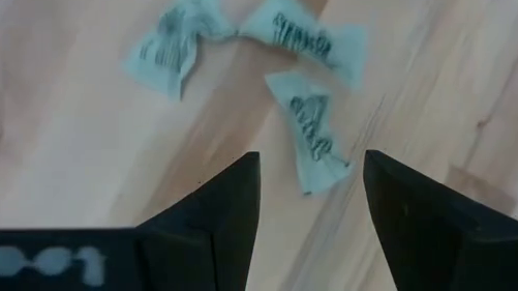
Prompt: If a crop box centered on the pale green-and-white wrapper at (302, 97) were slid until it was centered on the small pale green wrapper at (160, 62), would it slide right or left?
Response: left

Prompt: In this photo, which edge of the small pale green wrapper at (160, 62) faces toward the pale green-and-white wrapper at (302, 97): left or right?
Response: right

